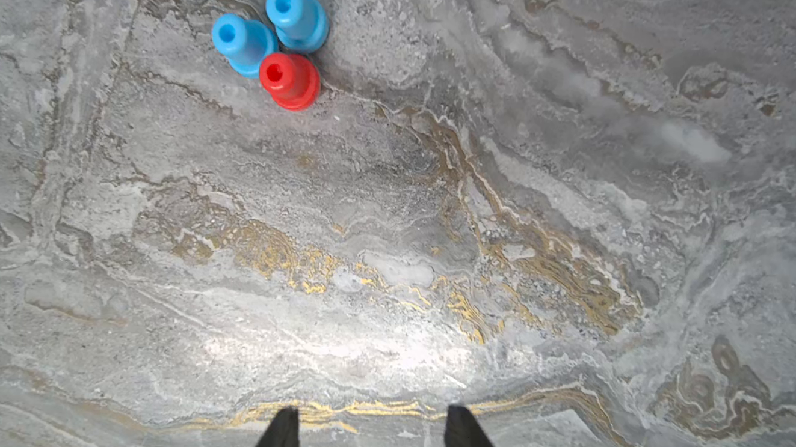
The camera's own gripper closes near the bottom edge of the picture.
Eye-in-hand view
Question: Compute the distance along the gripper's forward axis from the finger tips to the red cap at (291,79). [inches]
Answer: approx. 4.9 in

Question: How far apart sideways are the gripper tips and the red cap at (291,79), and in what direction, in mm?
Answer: 40 mm left

